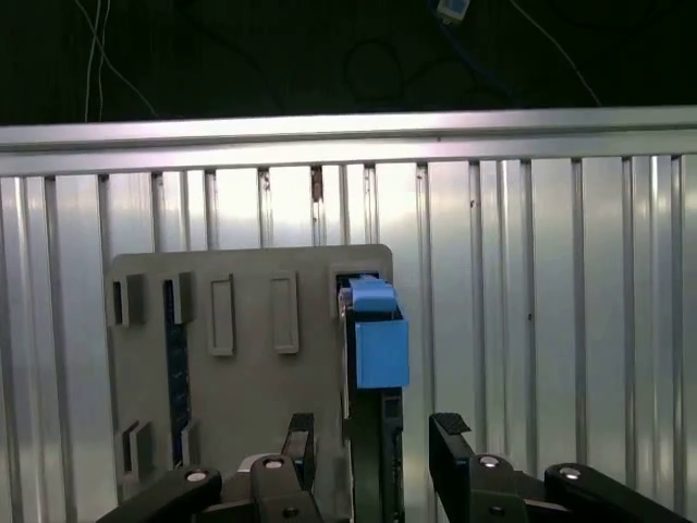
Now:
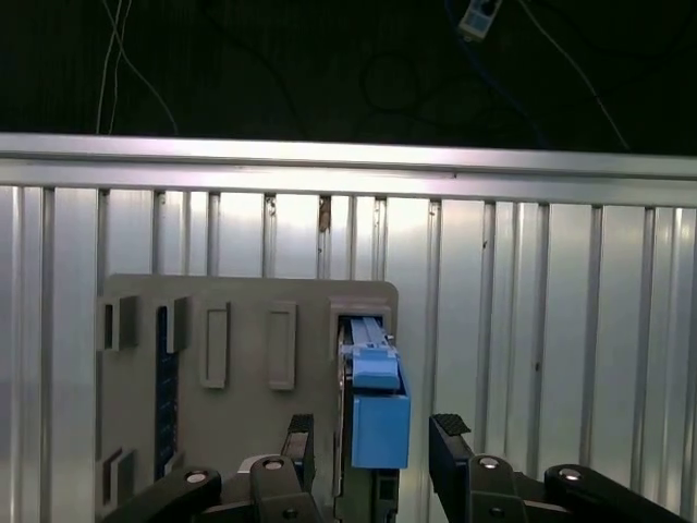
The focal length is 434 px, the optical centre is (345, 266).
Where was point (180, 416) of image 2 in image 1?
[191, 387]
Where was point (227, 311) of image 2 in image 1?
[230, 281]
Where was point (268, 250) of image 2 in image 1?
[265, 222]
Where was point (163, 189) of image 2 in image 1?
[160, 170]
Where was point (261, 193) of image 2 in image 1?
[255, 168]
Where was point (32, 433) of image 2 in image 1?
[50, 413]
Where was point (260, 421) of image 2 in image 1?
[269, 385]
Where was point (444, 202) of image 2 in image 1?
[430, 165]
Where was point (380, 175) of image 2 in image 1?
[367, 144]
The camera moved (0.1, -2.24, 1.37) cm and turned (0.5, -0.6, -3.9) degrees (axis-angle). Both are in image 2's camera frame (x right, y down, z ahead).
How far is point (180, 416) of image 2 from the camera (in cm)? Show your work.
Match in image 1: (191, 387)
Lens distortion: small
With the camera's turn undone = (191, 387) rotated by (-0.5, 0.6, 3.9) degrees = (188, 380)
Disparity in y = 380 - 416 = -36 px
Pixels from centre = 380 - 266 = 114 px
Depth = (focal length · move down - pixels from centre · move ahead) / disparity = (434 · (-2.24) - 114 · 1.37) / (-36) = (-972.16 - 156.18) / (-36) = -1128.34 / (-36) = 31.3 cm
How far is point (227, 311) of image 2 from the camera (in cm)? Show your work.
Match in image 1: (230, 281)
Lens distortion: small
With the camera's turn undone = (230, 281) rotated by (-0.5, 0.6, 3.9) degrees = (234, 277)
Disparity in y = 277 - 311 = -34 px
Pixels from centre = 277 - 266 = 11 px
Depth = (focal length · move down - pixels from centre · move ahead) / disparity = (434 · (-2.24) - 11 · 1.37) / (-34) = (-972.16 - 15.07) / (-34) = -987.23 / (-34) = 29.0 cm
